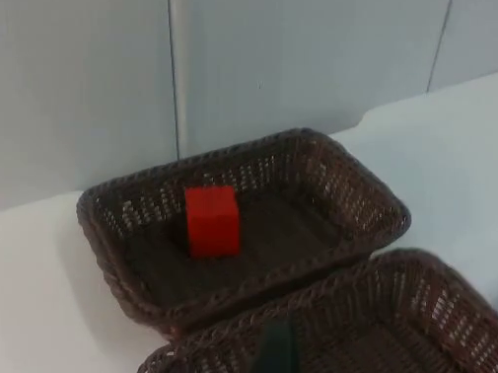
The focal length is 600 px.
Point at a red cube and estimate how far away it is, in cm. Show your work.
Position in the image: (210, 205)
Endpoints: (210, 186), (215, 256)
Size in pixels = sqrt((215 - 210)^2 + (256 - 186)^2) = 70 px
Actual size: about 7.0 cm
Depth = focal length * actual size / size in pixels = 600 * 7.0 / 70 = 60.0 cm
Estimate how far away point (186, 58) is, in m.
0.663
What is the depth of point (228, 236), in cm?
58.9
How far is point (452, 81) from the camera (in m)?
0.913
